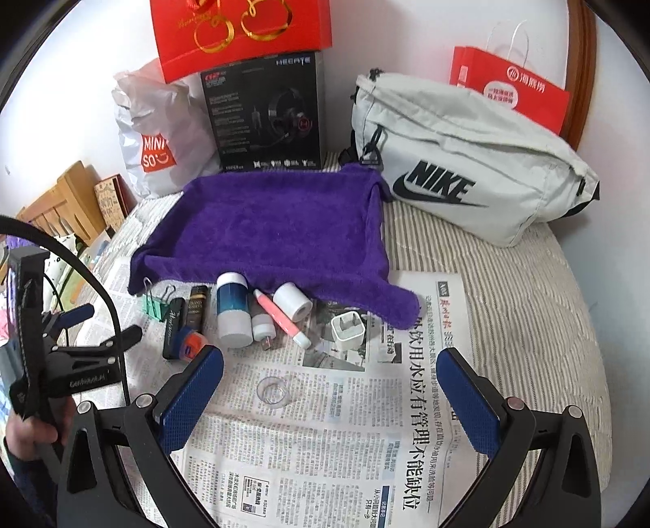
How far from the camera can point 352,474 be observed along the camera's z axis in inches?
6.35

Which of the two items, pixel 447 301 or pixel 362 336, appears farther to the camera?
pixel 447 301

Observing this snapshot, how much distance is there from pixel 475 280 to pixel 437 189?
13.4 centimetres

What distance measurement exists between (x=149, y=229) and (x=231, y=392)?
0.36 m

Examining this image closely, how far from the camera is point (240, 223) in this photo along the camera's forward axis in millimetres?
357

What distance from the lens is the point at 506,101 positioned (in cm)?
26.6

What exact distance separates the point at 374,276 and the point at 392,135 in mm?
215

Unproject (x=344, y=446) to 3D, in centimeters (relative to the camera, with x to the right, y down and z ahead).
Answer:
(1.2, 14.4, 17.5)

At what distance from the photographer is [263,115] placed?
363mm

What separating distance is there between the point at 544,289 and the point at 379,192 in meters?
0.29

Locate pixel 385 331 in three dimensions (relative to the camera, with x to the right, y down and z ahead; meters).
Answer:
(0.057, 0.057, 0.248)

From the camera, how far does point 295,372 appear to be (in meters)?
0.23

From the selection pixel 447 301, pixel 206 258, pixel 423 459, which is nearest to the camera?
pixel 423 459

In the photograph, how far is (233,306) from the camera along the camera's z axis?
0.769ft

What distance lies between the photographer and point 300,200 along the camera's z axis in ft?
1.26

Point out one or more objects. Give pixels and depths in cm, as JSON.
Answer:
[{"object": "black headset box", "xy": [264, 113], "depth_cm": 36.1}, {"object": "mint binder clip", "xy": [155, 306], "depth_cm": 25.6}, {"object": "purple towel", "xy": [276, 231], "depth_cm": 34.1}, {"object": "dark brown tube", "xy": [198, 310], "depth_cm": 25.9}, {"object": "white roll", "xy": [291, 301], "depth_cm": 24.4}, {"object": "grey Nike bag", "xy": [466, 171], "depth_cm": 26.8}]

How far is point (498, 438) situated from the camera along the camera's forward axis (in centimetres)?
5.1

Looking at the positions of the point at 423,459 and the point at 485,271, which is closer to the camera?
the point at 423,459
